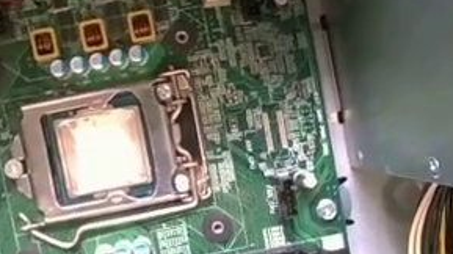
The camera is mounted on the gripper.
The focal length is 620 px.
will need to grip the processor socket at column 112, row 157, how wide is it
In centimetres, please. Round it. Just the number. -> 5
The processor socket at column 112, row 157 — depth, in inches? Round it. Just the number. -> 9
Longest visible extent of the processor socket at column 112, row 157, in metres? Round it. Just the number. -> 0.07
